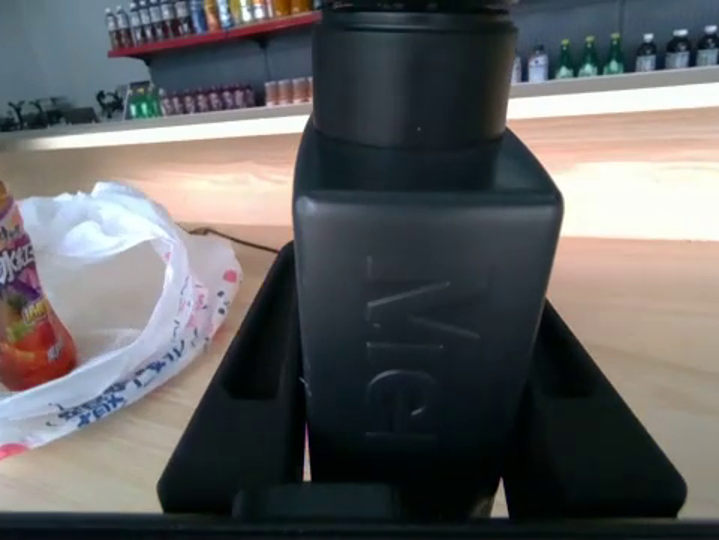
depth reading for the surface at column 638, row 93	409 millimetres
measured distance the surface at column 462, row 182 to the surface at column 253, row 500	48 millimetres
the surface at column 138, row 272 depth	484 millimetres
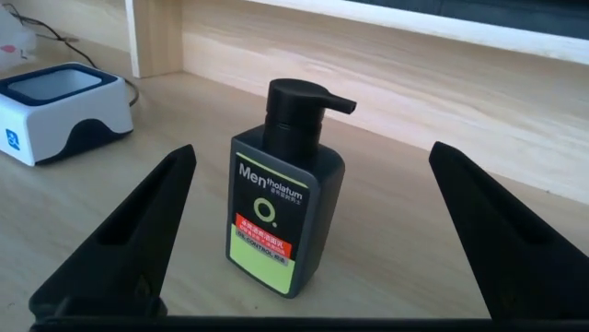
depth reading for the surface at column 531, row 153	395 millimetres
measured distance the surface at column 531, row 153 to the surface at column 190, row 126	459 millimetres
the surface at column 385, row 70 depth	440 millimetres
